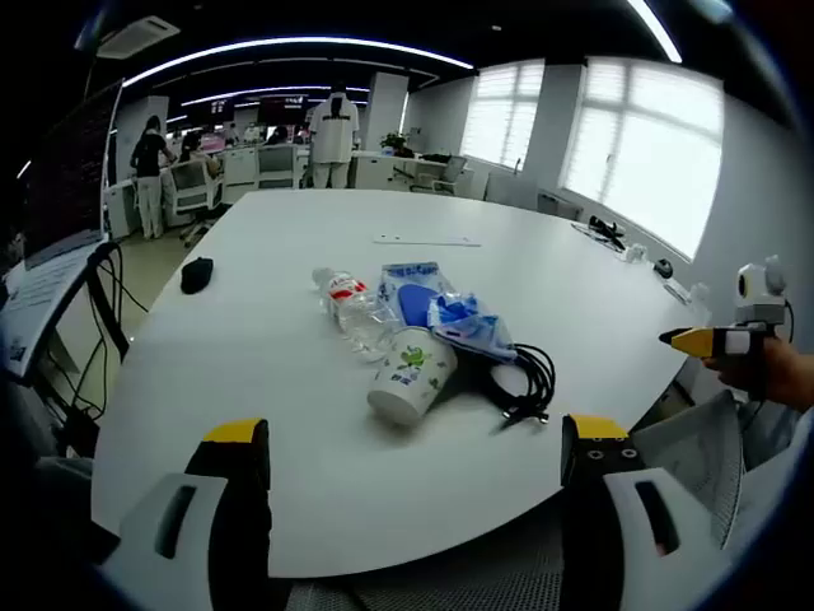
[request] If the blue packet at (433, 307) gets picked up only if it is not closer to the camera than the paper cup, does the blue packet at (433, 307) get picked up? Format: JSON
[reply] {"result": "yes"}
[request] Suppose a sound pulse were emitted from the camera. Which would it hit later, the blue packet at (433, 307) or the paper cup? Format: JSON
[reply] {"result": "the blue packet"}
